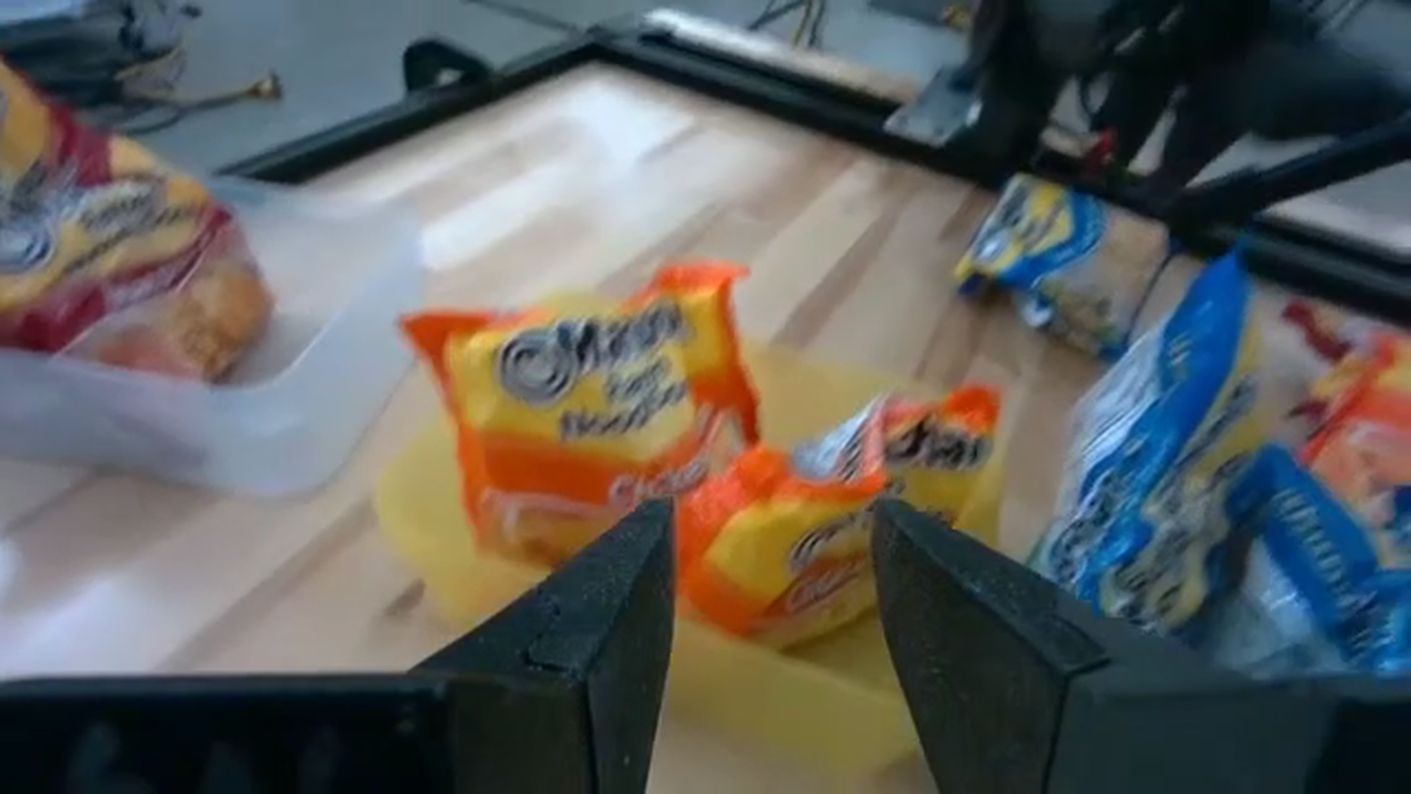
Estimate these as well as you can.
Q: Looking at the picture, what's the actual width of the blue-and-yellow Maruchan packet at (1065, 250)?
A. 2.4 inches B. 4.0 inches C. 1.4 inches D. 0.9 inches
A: B
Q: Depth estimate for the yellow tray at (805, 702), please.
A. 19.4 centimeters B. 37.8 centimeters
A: A
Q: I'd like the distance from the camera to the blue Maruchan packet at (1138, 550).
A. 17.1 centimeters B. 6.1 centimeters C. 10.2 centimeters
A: A
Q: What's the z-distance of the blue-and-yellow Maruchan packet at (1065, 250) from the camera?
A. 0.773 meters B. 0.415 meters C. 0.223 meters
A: B
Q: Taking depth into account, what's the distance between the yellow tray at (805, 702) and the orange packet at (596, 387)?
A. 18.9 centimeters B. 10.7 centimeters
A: B
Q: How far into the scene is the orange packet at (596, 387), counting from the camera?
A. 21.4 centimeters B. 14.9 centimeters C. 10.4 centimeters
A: A
